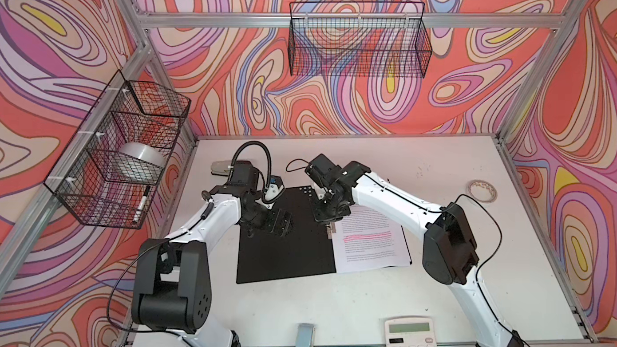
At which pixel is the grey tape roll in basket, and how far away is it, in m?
(156, 158), 0.750 m
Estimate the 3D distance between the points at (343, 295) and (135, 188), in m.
0.583
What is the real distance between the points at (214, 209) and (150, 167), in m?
0.245
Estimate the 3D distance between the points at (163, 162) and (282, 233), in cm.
32.3
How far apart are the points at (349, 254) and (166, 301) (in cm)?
55.3
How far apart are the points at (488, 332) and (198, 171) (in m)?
0.965
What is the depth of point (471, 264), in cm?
61.1
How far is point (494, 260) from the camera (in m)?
0.590
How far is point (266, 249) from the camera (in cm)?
93.9
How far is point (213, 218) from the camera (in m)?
0.564
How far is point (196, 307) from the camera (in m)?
0.463
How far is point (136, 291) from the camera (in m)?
0.461
